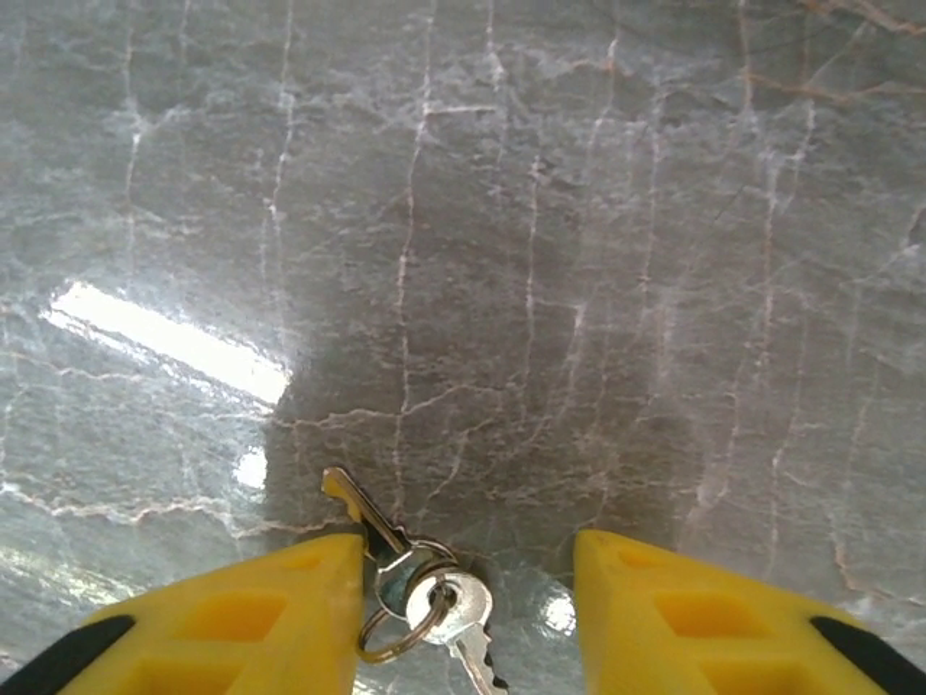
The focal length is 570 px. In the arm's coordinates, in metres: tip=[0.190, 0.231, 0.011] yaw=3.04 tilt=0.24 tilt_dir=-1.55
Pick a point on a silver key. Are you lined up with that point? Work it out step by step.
Silver key: pixel (460, 633)
Spot straight below the gripper: (471, 555)
Offset right in the image ~ -0.002 m
Offset up in the image ~ -0.014 m
Image right, in the arm's axes = (cos(yaw), sin(yaw)) = (cos(3.04), sin(3.04)) = (-0.995, 0.101)
Image up, in the arm's axes = (-sin(yaw), cos(yaw)) = (-0.101, -0.995)
Move = offset right * image right + offset up * image up = -0.002 * (-0.995, 0.101) + (-0.014) * (-0.101, -0.995) = (0.003, 0.014) m
New position = tip + move = (0.190, 0.231) + (0.003, 0.014) = (0.193, 0.245) m
Length of the move = sqrt(0.003**2 + 0.014**2) = 0.014 m
Lined up (within 0.02 m)? 0.014 < 0.02, so yes
